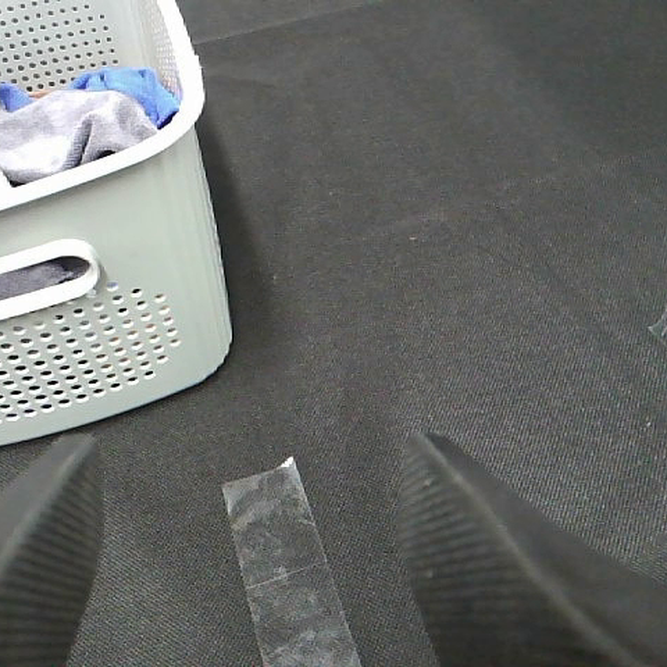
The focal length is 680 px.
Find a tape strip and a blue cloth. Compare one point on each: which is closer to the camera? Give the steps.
Tape strip: at (280, 557), depth ~ 36.5 cm
Blue cloth: at (141, 85), depth ~ 53.3 cm
Depths: 36.5 < 53.3
Answer: tape strip
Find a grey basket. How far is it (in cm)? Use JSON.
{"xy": [85, 348], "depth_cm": 37.2}
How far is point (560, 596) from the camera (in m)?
0.071
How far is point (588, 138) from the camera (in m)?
0.550
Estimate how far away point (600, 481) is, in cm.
36.9
